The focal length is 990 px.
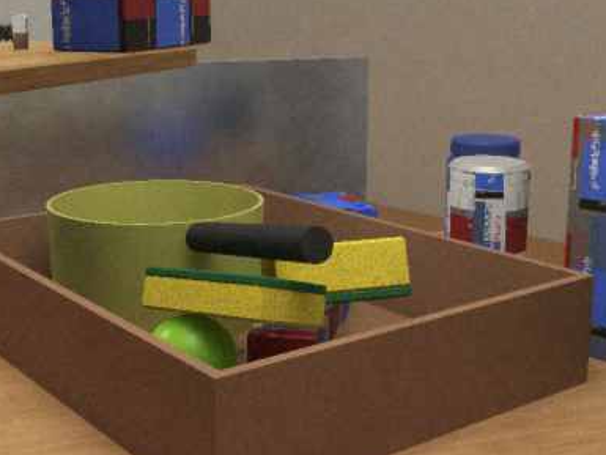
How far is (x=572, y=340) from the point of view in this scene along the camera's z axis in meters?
0.662

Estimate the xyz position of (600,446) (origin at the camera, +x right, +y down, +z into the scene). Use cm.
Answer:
(17.2, 12.7, 58.6)

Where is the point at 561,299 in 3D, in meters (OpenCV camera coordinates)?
(0.165, 0.046, 0.646)

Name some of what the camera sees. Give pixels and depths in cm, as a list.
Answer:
- pot [126,249]: 70.2 cm
- sponge [235,296]: 56.5 cm

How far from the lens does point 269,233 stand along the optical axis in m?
0.594

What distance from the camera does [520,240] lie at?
812 mm

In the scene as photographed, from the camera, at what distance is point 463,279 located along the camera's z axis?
0.747m

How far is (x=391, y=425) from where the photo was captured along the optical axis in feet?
1.860

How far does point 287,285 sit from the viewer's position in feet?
1.877

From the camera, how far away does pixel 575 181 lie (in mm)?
711

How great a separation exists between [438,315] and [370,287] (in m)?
0.081

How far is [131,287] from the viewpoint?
709 millimetres

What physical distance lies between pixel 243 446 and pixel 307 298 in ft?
0.377

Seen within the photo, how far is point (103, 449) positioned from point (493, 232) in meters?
0.373
